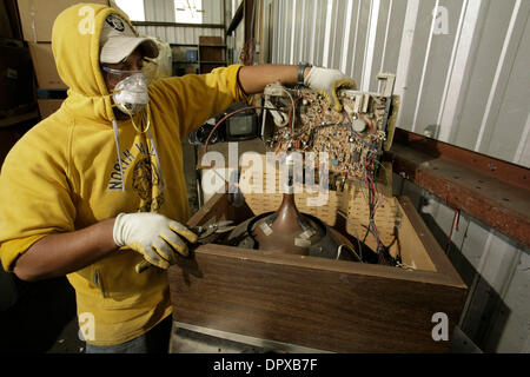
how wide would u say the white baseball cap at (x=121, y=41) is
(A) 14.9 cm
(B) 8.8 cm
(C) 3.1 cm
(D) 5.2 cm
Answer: (A) 14.9 cm
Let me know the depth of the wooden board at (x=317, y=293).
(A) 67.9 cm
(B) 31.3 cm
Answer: (A) 67.9 cm
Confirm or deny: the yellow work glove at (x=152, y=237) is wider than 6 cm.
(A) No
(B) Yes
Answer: (B) Yes
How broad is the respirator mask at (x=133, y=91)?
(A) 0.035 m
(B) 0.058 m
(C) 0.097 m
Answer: (C) 0.097 m
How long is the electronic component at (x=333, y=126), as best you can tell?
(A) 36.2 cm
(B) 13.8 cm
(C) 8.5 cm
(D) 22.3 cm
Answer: (A) 36.2 cm
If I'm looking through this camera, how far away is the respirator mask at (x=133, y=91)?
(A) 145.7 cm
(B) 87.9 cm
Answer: (B) 87.9 cm
